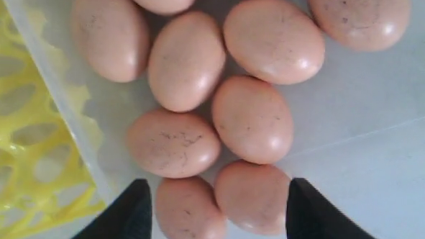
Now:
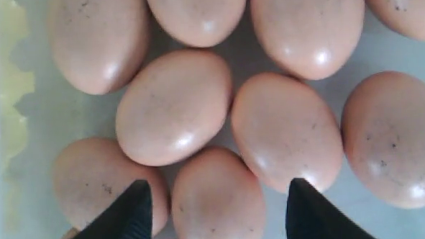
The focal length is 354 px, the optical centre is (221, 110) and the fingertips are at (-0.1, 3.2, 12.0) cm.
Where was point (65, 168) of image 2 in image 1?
[134, 137]
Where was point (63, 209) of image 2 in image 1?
[144, 165]
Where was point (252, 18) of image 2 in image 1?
out of view
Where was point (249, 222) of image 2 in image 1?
[273, 113]
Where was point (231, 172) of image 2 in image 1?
[246, 86]
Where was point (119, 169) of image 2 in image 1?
[169, 122]
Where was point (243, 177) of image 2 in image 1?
[256, 86]
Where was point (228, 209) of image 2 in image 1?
[252, 110]
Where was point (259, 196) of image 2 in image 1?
[273, 93]
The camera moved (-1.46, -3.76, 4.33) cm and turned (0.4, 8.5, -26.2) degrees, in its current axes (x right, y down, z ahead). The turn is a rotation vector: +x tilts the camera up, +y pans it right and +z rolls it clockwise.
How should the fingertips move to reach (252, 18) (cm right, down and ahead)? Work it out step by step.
In image 1: out of view, so can't triangulate
Depth by eye ≈ 14.4 cm
Right of the camera = (x − centre x) × depth / focal length = (252 − 221) × 14.4 / 354 = 1.3 cm
Down from the camera = (y − centre y) × depth / focal length = (18 − 110) × 14.4 / 354 = -3.7 cm
Offset = (right, down, depth) − fingertips = (1.3, -3.7, 14.4) − (-0.1, 3.2, 12.0) = (1.4, -6.9, 2.4) cm
Between the fingers? no
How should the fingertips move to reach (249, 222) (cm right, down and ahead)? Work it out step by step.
In image 1: (273, 113)
Lens distortion: small
Without the rotation = (273, 113) rotated by (-0.4, -8.5, 26.2) degrees = (215, 126)
Shift in y = 126 − 222 = -96 px
Pixels from centre = 126 − 110 = 16 px
Depth = (focal length × move down − pixels from centre × move ahead) / shift = (354 × (-3.76) − 16 × 4.33) / (-96) = (-1331.04 − 69.28) / (-96) = -1400.32 / (-96) = 14.6 cm
Right of the camera = (x − centre x) × depth / focal length = (249 − 221) × 14.6 / 354 = 1.2 cm
Down from the camera = (y − centre y) × depth / focal length = (222 − 110) × 14.6 / 354 = 4.6 cm
Offset = (right, down, depth) − fingertips = (1.2, 4.6, 14.6) − (-0.1, 3.2, 12.0) = (1.3, 1.4, 2.6) cm
Between the fingers? no
